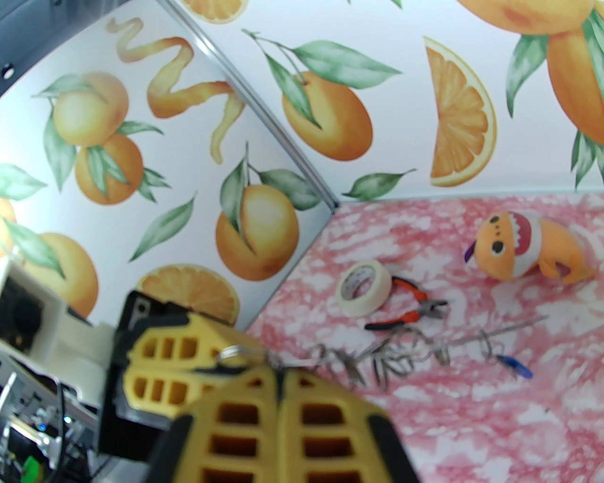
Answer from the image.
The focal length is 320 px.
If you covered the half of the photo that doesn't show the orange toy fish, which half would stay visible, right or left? right
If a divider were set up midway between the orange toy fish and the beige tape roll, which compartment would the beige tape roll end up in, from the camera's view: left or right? left
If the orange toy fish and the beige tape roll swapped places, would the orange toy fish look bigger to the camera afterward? no
